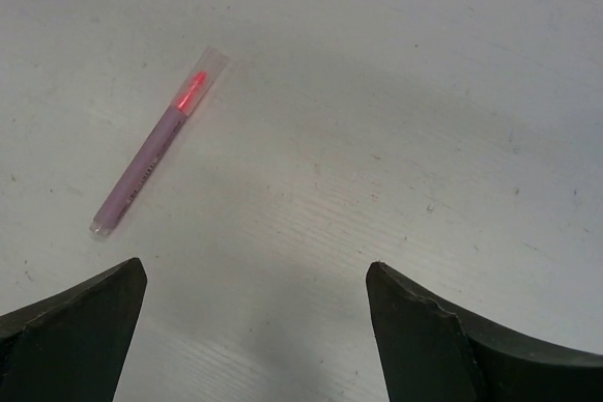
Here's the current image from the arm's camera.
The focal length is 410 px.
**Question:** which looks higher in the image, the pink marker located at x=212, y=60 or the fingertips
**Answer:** the pink marker located at x=212, y=60

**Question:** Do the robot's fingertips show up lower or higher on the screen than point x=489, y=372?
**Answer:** higher

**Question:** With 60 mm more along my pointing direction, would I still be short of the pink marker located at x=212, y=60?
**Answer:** yep

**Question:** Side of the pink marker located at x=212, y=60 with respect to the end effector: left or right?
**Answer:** left

